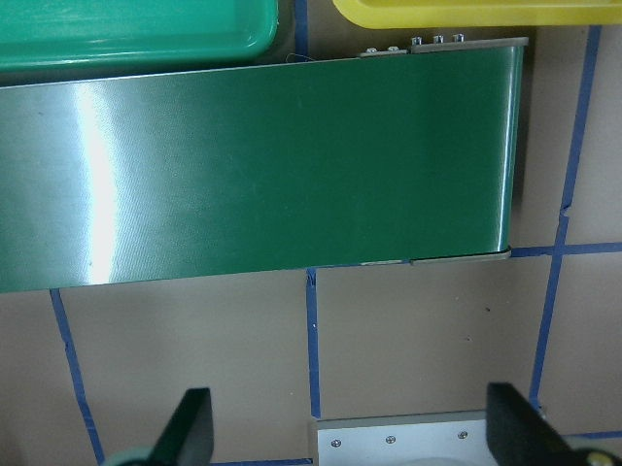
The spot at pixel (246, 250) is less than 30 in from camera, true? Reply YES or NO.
YES
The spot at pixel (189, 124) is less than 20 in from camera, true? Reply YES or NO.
YES
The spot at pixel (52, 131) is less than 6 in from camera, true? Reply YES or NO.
NO
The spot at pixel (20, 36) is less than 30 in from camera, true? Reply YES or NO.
YES
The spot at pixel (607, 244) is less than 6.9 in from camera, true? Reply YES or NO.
NO
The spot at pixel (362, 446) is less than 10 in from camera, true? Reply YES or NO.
NO
